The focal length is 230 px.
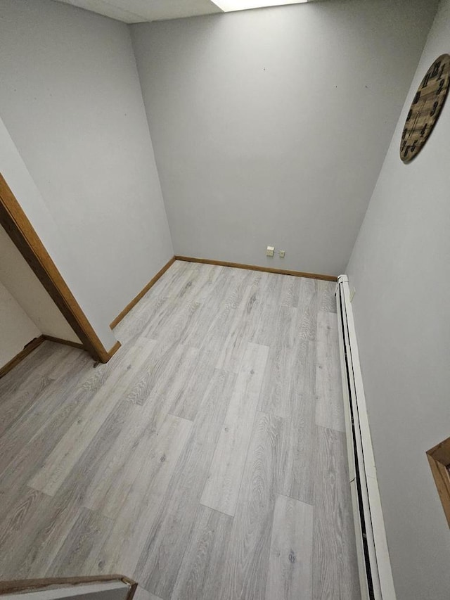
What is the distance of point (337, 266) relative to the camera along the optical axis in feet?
8.01

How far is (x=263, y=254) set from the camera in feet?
8.56

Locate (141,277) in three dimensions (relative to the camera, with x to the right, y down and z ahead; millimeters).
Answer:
(-868, -234, 2436)

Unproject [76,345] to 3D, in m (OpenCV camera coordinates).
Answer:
(-1.25, 0.38, 1.96)

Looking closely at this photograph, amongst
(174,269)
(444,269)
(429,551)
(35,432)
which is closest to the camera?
(429,551)

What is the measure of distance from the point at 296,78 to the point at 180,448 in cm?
256

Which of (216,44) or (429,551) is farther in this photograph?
(216,44)

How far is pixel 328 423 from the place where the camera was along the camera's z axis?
4.75 feet

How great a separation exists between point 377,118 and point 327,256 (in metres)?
1.13

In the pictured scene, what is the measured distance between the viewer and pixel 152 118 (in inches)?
81.7

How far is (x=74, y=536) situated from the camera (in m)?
1.11

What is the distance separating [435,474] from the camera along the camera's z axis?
71 centimetres

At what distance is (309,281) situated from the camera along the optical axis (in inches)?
101

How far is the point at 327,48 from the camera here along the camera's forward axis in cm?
150

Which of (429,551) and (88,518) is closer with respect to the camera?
(429,551)

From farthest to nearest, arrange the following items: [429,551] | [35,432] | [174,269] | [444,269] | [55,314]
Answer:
[174,269], [55,314], [35,432], [444,269], [429,551]

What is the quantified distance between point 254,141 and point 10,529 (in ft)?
9.50

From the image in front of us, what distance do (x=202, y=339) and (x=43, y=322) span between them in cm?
131

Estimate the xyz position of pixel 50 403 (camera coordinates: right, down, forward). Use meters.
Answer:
(-1.20, 0.71, 1.61)

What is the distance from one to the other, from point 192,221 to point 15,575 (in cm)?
268

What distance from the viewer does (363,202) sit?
2010 mm

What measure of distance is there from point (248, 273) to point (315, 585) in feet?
7.55

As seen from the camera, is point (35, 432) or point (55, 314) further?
point (55, 314)
